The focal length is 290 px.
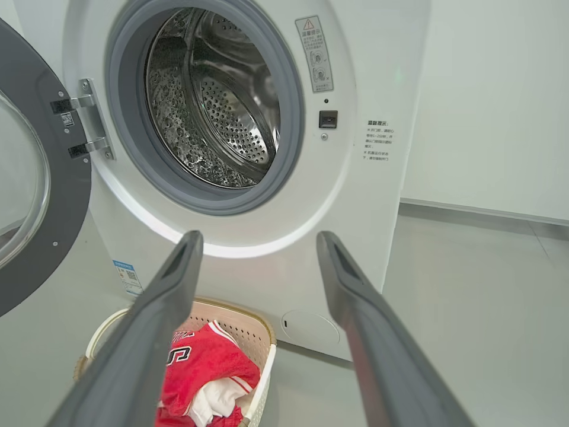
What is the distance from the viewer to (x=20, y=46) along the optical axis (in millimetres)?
325

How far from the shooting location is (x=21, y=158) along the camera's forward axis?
0.337 meters

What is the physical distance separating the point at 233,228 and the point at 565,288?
0.814m

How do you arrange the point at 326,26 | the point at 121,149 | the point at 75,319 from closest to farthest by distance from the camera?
1. the point at 326,26
2. the point at 121,149
3. the point at 75,319

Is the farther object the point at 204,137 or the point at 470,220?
the point at 470,220

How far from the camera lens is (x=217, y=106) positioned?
2.458 ft

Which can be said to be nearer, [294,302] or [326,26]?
[326,26]

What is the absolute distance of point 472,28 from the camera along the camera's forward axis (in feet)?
2.287

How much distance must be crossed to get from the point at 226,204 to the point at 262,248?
0.298 ft

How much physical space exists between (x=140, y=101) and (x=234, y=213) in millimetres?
254

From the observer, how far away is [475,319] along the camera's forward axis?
673 millimetres

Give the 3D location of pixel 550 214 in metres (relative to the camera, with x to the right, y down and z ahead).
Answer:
(0.730, 0.004, 0.871)

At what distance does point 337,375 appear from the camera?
0.547 meters

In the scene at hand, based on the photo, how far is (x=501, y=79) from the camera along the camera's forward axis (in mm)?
735

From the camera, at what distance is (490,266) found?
821mm

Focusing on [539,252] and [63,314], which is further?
[539,252]

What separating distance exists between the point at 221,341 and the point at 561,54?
36.21 inches

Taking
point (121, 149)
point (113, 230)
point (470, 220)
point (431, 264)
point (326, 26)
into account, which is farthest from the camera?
point (470, 220)

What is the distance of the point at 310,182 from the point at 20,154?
0.385 meters

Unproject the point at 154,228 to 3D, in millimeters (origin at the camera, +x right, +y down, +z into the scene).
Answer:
(-240, 27, 517)

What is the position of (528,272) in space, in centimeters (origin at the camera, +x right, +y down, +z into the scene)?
(61.5, 14.9, 80.1)

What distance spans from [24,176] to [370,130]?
17.44 inches

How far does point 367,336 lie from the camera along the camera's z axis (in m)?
0.069
